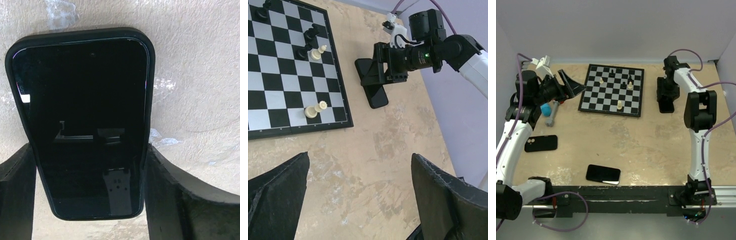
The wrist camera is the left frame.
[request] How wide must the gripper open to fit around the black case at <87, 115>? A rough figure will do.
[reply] 8 cm
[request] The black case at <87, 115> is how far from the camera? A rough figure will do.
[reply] 13 cm
